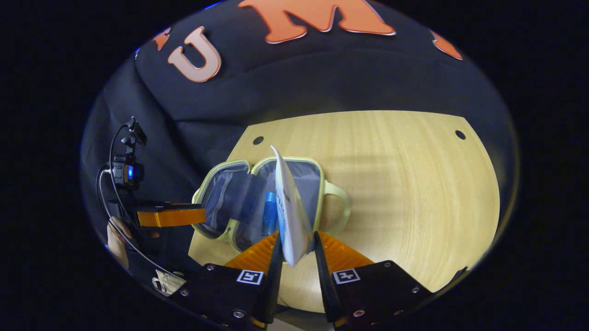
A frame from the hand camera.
closer to viewer the surface at [325, 59] vs the surface at [379, 87] ... the surface at [325, 59]
the surface at [355, 266] z distance from camera ... 74 millimetres
range offset the surface at [296, 74] behind the surface at [394, 220] ... 104 millimetres
